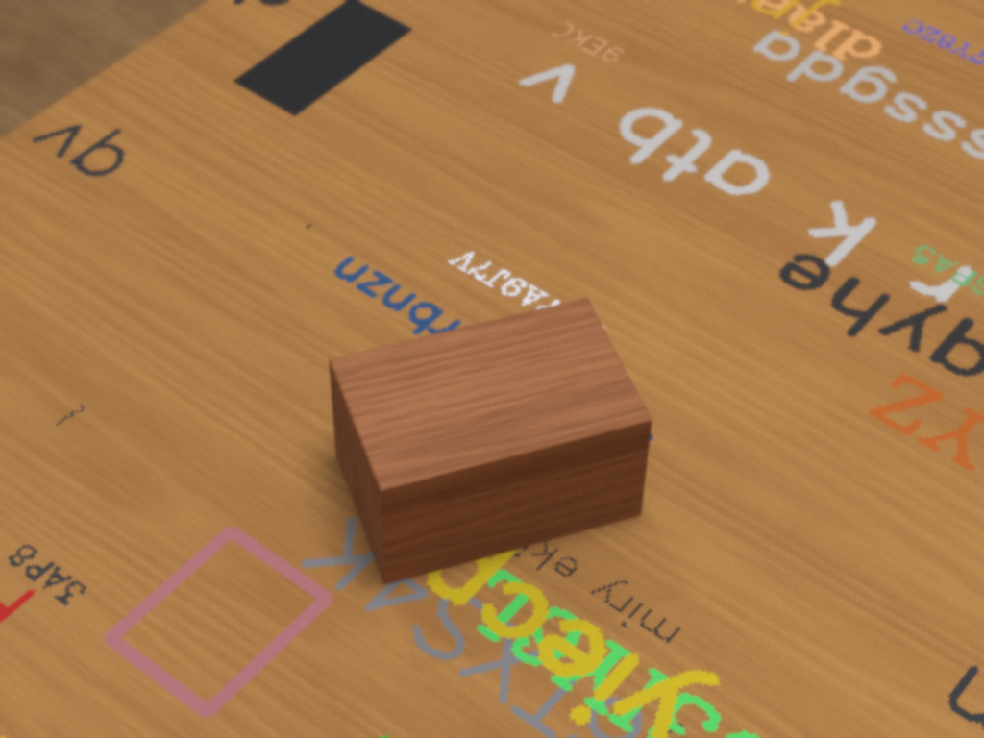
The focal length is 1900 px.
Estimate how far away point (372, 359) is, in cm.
34.7
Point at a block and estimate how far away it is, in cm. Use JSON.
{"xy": [488, 438], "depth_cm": 33.5}
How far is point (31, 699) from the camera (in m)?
0.33
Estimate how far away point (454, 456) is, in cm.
33.2
